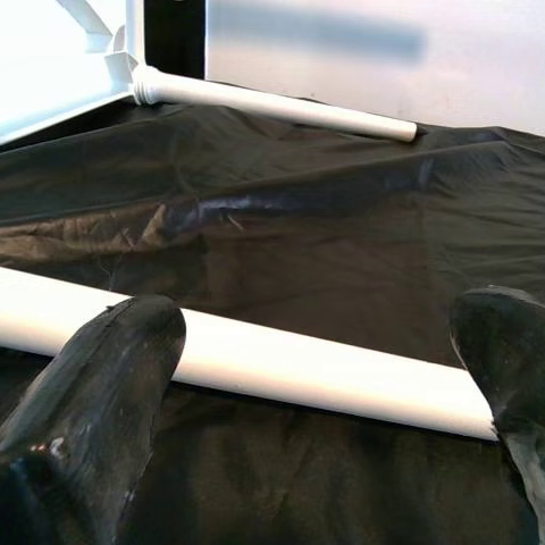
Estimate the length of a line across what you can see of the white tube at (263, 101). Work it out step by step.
Real span ≈ 33.2 cm
Edges: (134, 83), (415, 124)
Span in pixels = √((415 − 134)² + (124 − 83)²) = 284 px
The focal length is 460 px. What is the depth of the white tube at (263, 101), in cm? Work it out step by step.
Distance = focal length × real span / span in pixels = 460 × 33.2 / 284 = 53.8 cm
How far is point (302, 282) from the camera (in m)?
0.255
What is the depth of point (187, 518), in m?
0.138
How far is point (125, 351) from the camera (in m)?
0.070
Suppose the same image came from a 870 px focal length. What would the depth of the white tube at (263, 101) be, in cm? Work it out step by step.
Distance = focal length × real span / span in pixels = 870 × 33.2 / 284 = 101.7 cm
